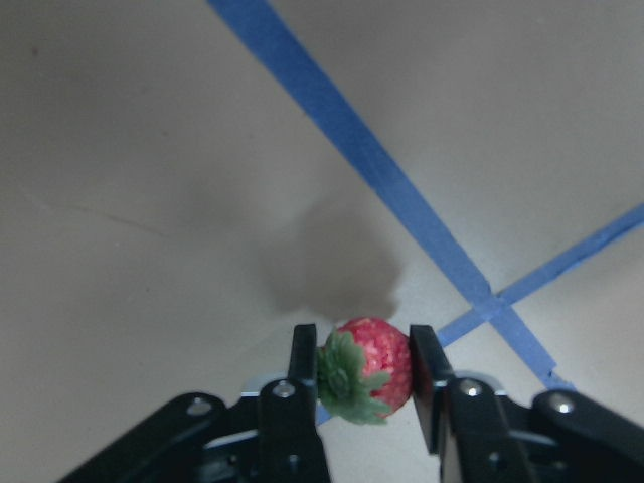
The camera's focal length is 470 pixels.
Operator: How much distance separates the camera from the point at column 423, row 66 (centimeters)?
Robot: 12.0 cm
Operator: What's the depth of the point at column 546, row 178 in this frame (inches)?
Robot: 5.7 in
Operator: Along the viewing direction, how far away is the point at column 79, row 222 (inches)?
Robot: 5.1 in
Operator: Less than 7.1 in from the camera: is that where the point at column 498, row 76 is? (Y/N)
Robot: Y
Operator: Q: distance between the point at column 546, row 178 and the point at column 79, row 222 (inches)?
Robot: 5.4 in
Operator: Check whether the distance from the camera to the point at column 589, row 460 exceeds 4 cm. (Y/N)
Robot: Y
